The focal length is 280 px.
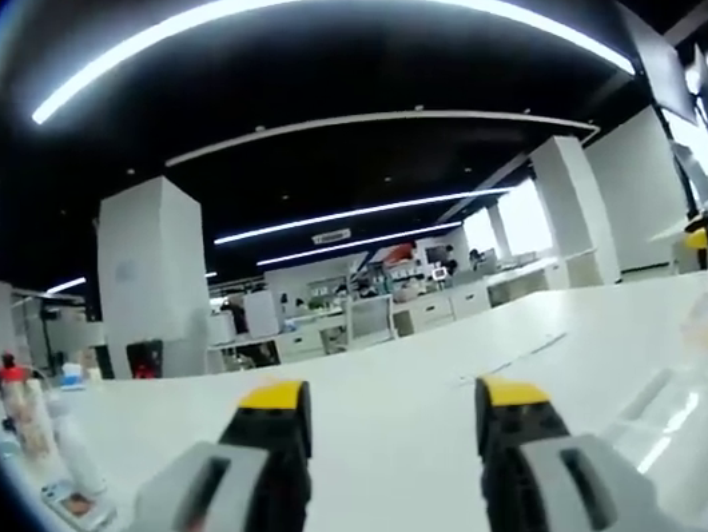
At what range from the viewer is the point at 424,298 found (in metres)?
2.718

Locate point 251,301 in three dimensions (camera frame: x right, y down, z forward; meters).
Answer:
(-0.924, 0.321, 2.407)

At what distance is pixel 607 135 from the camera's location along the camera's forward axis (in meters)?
2.847

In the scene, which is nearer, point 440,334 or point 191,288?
point 440,334

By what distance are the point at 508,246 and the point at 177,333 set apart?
5.614 m

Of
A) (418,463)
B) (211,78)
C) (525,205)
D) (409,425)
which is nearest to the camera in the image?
(418,463)

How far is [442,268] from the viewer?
4721 mm

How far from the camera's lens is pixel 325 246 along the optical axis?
5099mm

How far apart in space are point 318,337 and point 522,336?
6.363 feet

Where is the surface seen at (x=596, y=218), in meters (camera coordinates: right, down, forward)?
(3.543, -0.666, 2.954)

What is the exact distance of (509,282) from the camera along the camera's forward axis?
3270mm

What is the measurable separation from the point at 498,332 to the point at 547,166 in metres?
4.184

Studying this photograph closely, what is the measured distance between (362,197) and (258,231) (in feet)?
6.157

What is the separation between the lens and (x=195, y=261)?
3.027m

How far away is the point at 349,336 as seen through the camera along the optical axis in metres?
2.168

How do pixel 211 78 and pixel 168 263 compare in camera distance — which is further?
pixel 168 263

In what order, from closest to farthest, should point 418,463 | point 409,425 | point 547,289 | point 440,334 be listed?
1. point 418,463
2. point 409,425
3. point 440,334
4. point 547,289

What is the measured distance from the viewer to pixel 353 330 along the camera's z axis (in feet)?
7.198

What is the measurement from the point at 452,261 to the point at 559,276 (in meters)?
2.298

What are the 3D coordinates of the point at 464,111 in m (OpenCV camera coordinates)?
(1.160, -1.682, 2.553)

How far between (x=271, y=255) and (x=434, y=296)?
345.8 centimetres

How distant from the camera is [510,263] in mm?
4888

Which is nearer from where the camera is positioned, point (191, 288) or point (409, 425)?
point (409, 425)
